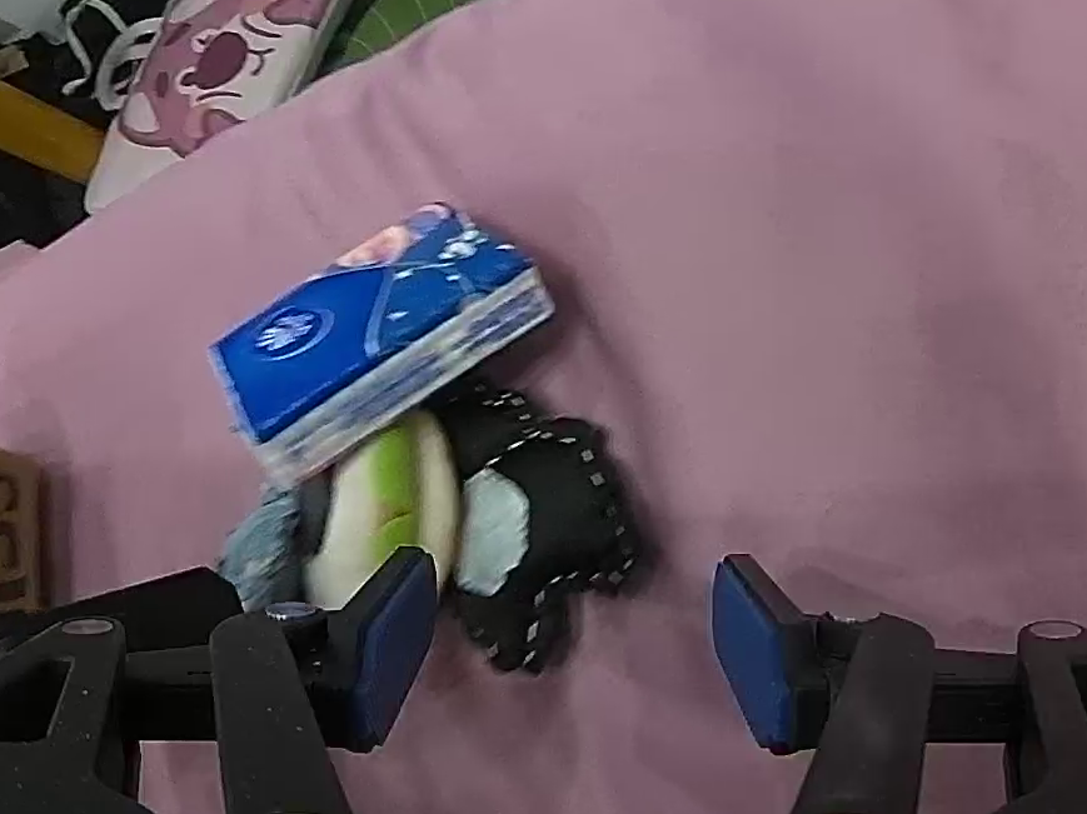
[INFO] the blue tissue pack at (354, 348) vs the pink bedcover at (1035, 200) closest: pink bedcover
[INFO] the blue tissue pack at (354, 348) real-world length (m): 0.069
